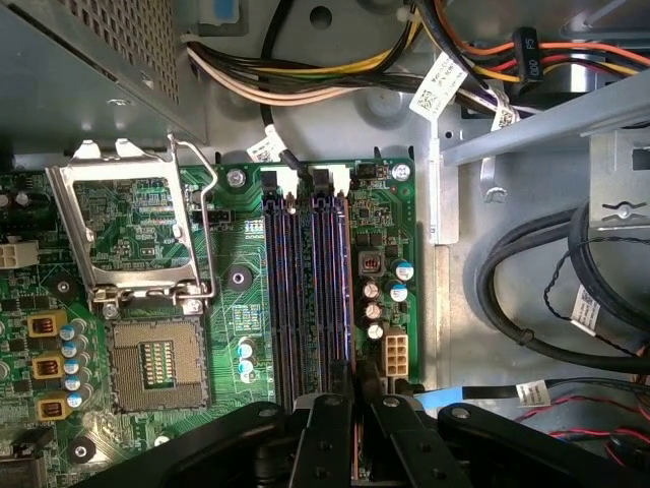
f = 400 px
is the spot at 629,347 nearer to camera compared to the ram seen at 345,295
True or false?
false

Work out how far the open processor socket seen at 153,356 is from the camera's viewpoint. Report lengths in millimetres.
The camera is separated from the open processor socket seen at 153,356 by 177 mm.

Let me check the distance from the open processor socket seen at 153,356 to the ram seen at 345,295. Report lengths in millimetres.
The segment joining the open processor socket seen at 153,356 and the ram seen at 345,295 has a length of 90 mm.

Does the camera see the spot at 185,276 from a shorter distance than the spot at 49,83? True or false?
false

